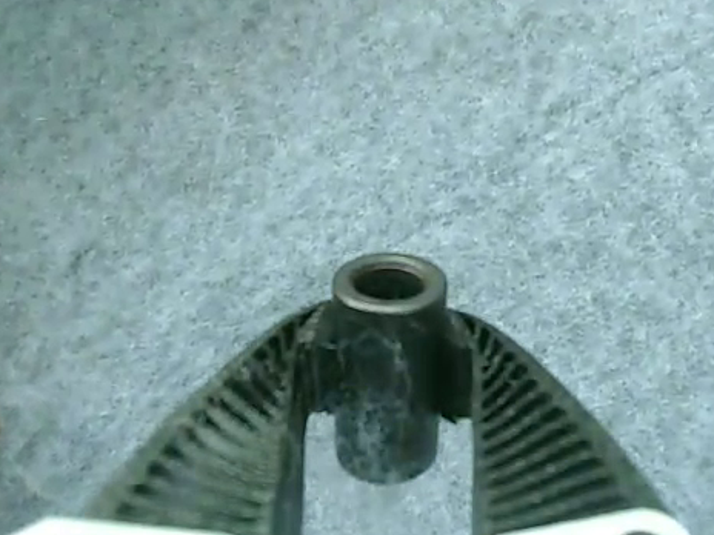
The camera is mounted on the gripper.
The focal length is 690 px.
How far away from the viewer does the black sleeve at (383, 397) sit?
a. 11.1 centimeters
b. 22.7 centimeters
a. 11.1 centimeters
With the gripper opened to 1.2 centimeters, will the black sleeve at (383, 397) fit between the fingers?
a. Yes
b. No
b. No
